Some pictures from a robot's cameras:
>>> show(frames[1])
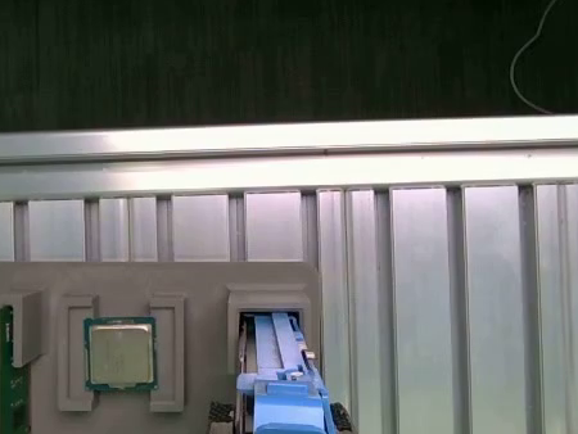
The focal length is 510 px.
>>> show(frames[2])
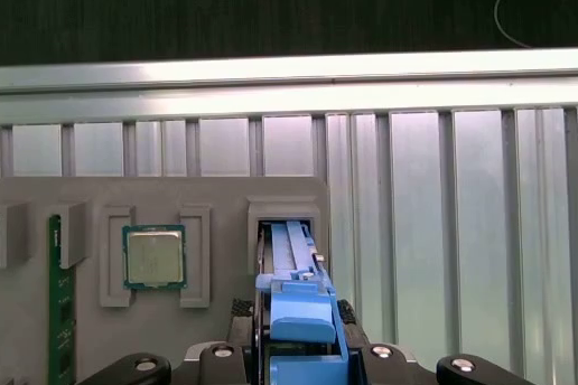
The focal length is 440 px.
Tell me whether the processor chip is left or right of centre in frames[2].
left
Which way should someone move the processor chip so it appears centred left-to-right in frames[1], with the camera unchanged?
right
